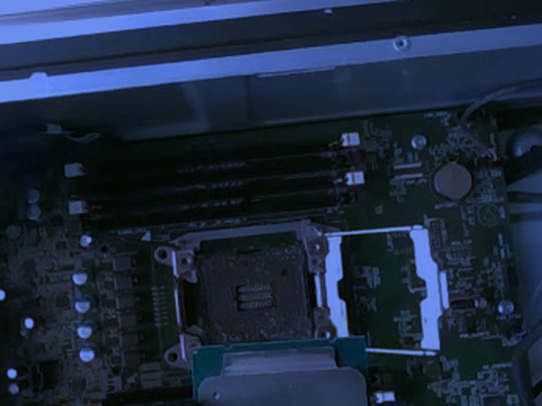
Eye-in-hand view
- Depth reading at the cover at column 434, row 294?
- 34.1 cm
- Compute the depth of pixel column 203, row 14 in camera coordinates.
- 36.8 cm
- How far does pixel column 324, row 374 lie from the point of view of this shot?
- 16.2 cm
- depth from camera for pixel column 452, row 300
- 34.0 cm
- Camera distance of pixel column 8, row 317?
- 33.5 cm
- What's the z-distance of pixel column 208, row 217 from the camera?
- 34.0 cm
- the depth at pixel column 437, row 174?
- 33.9 cm
